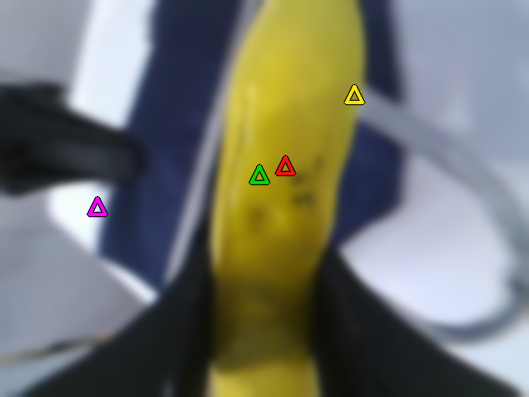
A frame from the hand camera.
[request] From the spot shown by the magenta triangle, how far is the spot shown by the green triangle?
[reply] About 618 millimetres
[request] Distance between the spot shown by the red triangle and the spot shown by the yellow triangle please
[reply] About 24 millimetres
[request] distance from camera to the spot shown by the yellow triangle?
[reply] About 98 millimetres
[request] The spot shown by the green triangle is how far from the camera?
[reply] About 95 millimetres
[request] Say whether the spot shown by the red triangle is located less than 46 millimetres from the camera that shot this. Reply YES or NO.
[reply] NO
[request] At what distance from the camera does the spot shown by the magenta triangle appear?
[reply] About 650 millimetres
